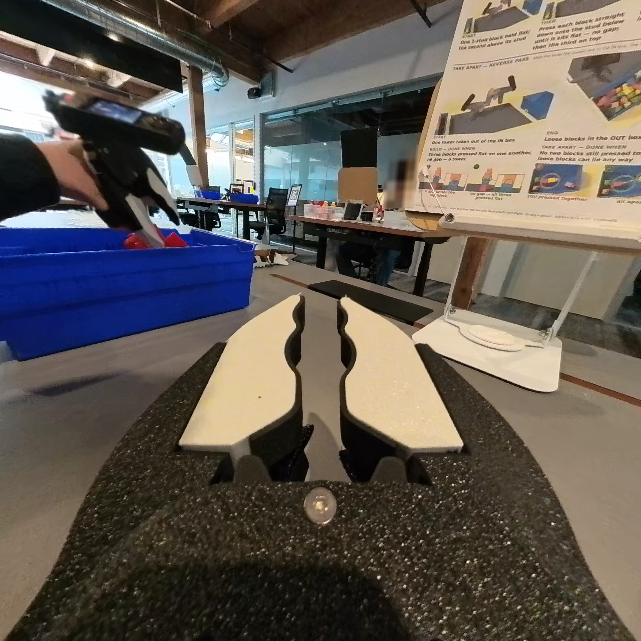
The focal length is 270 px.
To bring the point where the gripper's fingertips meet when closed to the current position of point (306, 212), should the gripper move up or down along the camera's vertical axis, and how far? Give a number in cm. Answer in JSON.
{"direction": "up", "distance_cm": 91.6}

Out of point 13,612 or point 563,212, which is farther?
point 563,212

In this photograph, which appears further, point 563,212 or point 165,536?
point 563,212

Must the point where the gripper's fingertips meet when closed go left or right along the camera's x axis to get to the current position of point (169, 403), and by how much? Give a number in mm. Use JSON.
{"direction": "left", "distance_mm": 40}

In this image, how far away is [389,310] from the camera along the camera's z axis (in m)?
0.49

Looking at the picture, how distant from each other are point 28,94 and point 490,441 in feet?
25.63

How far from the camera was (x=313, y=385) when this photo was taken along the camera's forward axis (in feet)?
0.88

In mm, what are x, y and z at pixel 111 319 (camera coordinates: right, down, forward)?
(-237, -1, 305)

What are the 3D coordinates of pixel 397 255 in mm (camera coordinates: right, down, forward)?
(690, -577, 2401)

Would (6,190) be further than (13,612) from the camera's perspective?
Yes

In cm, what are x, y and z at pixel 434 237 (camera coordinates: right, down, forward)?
(75.0, -54.8, 176.9)

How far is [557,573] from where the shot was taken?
0.143 ft

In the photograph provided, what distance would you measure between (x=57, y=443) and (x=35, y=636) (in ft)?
0.67

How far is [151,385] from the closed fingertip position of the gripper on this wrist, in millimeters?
200

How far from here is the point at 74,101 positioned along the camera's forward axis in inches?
10.81

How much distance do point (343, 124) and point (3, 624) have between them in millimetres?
5371

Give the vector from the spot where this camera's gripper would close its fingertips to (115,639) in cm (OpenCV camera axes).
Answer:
(-2.7, 5.2, -10.7)

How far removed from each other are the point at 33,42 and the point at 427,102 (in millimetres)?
4891

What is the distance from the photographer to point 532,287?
3.14m

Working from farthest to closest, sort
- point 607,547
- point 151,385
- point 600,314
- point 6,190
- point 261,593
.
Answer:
point 600,314 → point 6,190 → point 151,385 → point 607,547 → point 261,593

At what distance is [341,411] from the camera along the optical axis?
0.233ft

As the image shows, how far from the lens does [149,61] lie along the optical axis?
4.03 meters

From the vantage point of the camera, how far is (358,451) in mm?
72

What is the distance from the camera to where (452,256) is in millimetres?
3612

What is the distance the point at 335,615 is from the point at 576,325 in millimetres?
3542

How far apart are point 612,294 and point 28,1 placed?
717.2 cm

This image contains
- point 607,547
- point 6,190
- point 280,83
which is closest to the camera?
point 607,547
